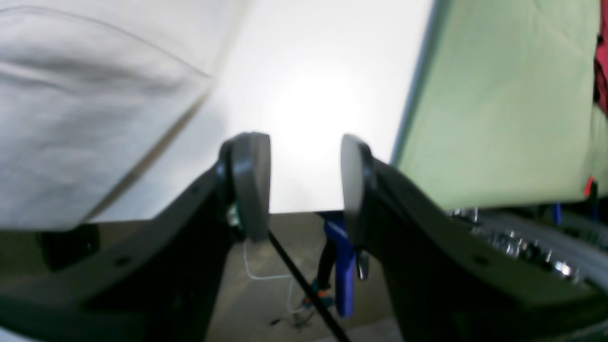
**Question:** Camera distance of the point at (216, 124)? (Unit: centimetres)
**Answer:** 14.7cm

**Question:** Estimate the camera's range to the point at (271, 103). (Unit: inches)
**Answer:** 6.3in

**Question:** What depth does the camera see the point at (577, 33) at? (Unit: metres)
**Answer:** 0.281m

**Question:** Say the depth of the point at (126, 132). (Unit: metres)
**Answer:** 0.127m

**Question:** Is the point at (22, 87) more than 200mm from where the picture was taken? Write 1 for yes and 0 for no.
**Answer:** 0

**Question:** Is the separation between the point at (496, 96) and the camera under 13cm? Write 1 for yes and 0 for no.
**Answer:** 0

